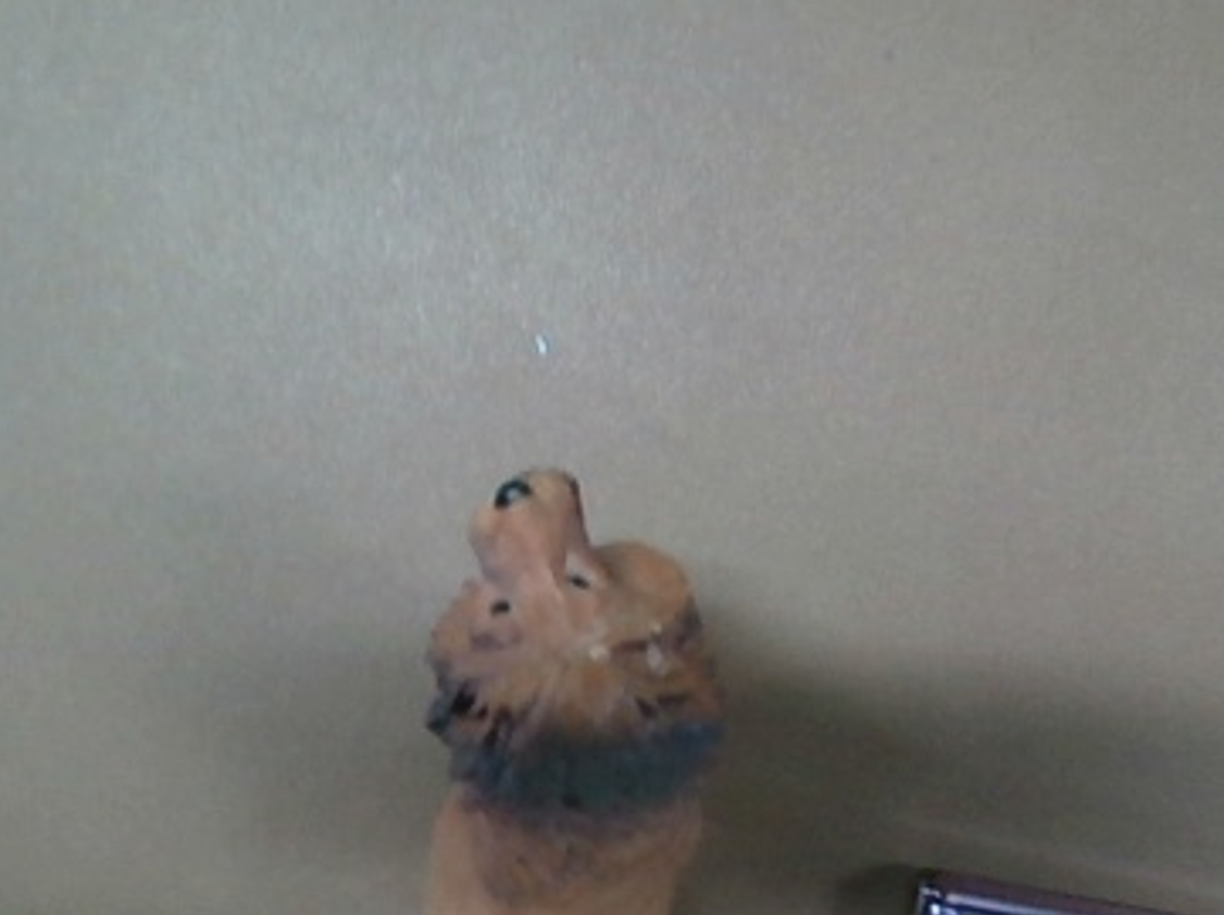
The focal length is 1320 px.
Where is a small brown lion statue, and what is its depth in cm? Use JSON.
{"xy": [544, 876], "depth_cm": 14.7}
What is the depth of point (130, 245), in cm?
19.3
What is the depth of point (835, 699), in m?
0.205
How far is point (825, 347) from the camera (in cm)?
20.0
